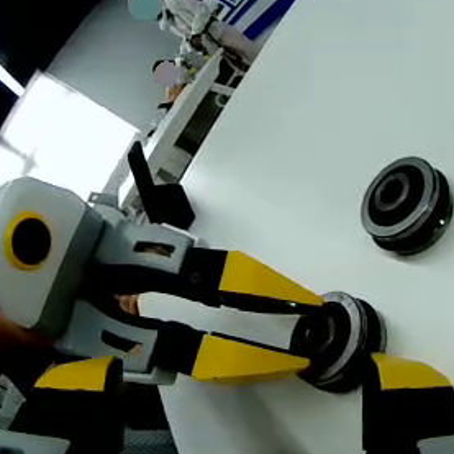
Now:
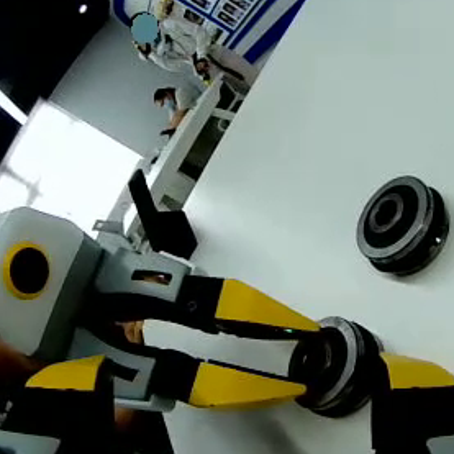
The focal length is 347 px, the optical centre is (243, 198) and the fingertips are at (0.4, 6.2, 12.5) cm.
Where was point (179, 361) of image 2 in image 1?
[182, 333]
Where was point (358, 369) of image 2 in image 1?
[361, 345]
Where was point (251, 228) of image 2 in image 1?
[250, 204]
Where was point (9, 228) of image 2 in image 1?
[11, 198]
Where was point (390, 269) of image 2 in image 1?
[394, 248]
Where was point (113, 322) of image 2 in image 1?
[114, 294]
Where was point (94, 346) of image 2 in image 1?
[93, 318]
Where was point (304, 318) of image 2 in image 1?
[307, 292]
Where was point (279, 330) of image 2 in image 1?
[282, 303]
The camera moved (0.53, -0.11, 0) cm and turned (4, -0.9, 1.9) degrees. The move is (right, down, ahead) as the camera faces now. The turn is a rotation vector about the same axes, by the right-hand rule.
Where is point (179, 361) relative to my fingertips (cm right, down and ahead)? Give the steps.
Same point in image 1: (182, 333)
Lens distortion: too large to triangulate
Depth by eye: about 13.6 cm
Right of the camera: about -2.7 cm
Down from the camera: about 7.0 cm
From the fingertips = (right, down, depth) - fingertips = (-2.7, 7.0, 13.6) - (0.4, 6.2, 12.5) = (-3.1, 0.8, 1.1) cm
Between the fingers? maybe
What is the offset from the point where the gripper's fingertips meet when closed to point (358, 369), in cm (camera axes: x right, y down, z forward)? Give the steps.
Same point in image 1: (361, 345)
Lens distortion: too large to triangulate
Depth by eye: about 11.3 cm
Right of the camera: about 4.3 cm
Down from the camera: about 6.3 cm
From the fingertips = (right, down, depth) - fingertips = (4.3, 6.3, 11.3) - (0.4, 6.2, 12.5) = (3.9, 0.1, -1.2) cm
Between the fingers? maybe
